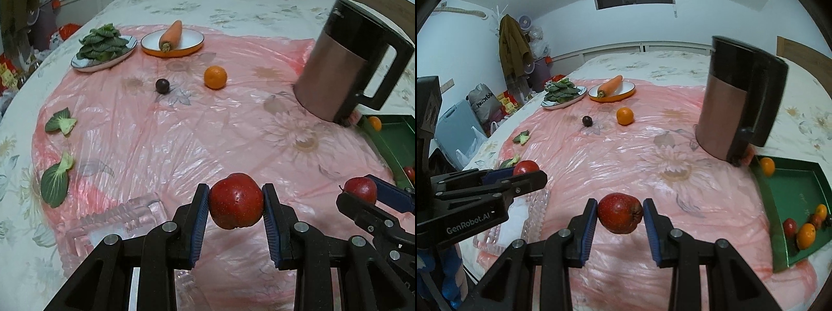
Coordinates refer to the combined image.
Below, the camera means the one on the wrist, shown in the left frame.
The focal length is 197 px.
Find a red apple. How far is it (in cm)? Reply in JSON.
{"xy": [236, 200], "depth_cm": 9.9}
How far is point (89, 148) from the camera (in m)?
0.229
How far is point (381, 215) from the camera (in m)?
0.096
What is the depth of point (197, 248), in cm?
7.6
